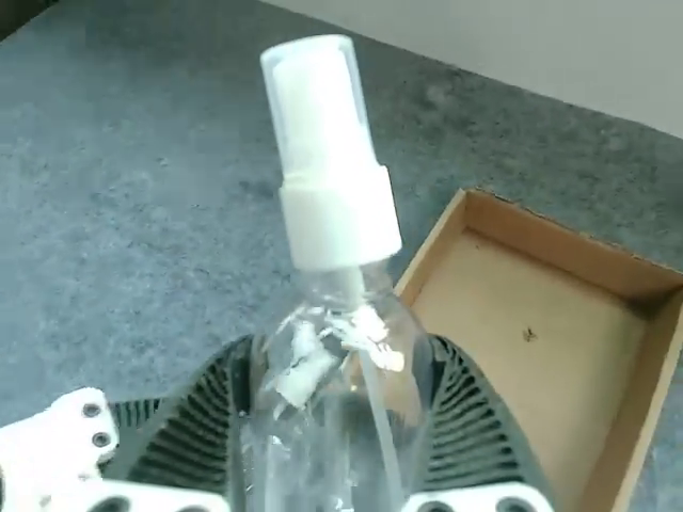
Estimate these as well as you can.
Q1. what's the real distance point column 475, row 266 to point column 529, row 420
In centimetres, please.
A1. It's about 10.7 cm.

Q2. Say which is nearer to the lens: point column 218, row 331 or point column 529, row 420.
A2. Point column 529, row 420 is closest.

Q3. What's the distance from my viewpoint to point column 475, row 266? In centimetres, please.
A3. Estimated at 33.9 cm.

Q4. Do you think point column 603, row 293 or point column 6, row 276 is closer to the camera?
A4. Point column 603, row 293, I think.

